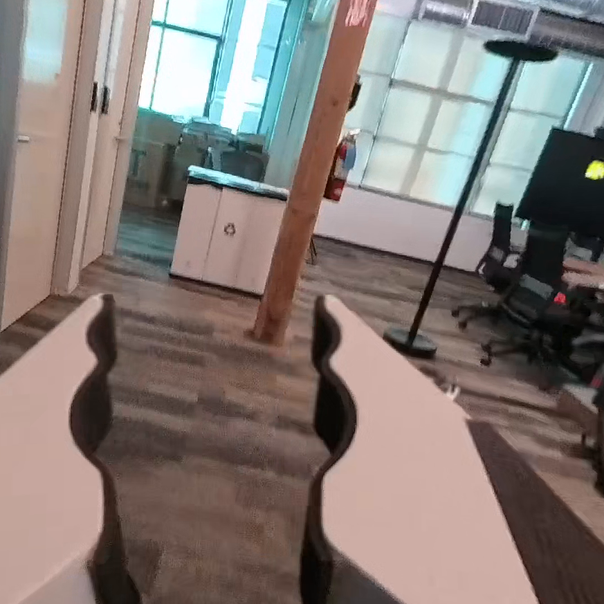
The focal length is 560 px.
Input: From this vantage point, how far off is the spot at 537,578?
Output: 7.0 cm
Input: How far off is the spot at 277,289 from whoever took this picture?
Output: 330.8 cm
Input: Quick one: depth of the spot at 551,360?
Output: 445.2 cm
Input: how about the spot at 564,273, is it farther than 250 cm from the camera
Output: Yes
